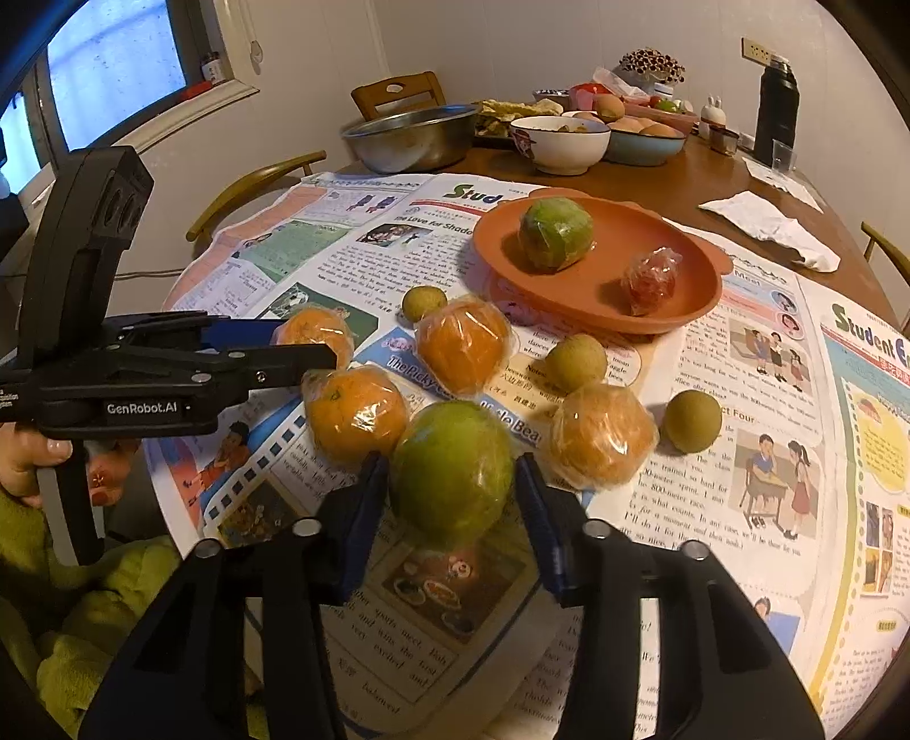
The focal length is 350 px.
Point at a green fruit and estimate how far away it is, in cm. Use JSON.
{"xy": [450, 476], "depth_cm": 9.6}
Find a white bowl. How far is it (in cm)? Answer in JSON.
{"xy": [557, 152], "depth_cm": 29.2}
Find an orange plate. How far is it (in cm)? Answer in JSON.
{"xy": [586, 291], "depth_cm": 18.9}
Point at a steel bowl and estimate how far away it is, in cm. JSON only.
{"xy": [421, 140], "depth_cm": 33.0}
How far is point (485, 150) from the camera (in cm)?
42.5
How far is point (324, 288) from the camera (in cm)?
23.7
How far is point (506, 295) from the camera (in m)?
0.199
